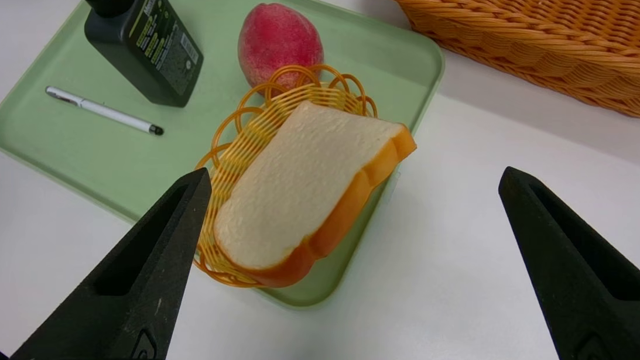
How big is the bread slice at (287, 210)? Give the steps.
Actual span ~ 12.8 cm
Endpoints: (240, 269), (365, 116)
Span in pixels = sqrt((365 - 240)**2 + (269 - 116)**2) = 198 px
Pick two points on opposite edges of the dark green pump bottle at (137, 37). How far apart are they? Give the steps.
Actual span ~ 6.9 cm
Endpoints: (106, 58), (176, 13)
Span in pixels = sqrt((176 - 106)**2 + (58 - 13)**2) = 83 px
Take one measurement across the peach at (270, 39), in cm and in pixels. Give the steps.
Actual span ~ 6.4 cm
Endpoints: (238, 51), (313, 25)
Span in pixels = sqrt((313 - 238)**2 + (51 - 25)**2) = 79 px
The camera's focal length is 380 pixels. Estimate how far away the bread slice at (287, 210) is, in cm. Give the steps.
Distance from the camera = focal length * actual span / span in pixels = 380 * 12.8 / 198 = 24.6 cm
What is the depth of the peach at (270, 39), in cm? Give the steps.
Distance from the camera = focal length * actual span / span in pixels = 380 * 6.4 / 79 = 30.8 cm
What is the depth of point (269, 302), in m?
0.302
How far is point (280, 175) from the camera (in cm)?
26.7
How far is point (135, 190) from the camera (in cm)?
34.2
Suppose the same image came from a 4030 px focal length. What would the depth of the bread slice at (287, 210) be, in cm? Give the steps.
Distance from the camera = focal length * actual span / span in pixels = 4030 * 12.8 / 198 = 260.5 cm
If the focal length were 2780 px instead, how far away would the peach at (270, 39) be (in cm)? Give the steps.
Distance from the camera = focal length * actual span / span in pixels = 2780 * 6.4 / 79 = 225.2 cm
